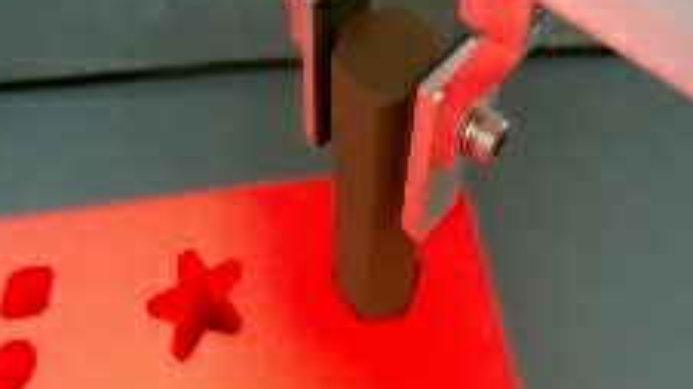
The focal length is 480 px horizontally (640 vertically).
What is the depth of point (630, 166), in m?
0.282
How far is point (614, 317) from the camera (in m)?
0.237
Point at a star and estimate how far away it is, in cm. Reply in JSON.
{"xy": [197, 304], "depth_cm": 20.0}
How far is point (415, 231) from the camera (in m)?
0.134
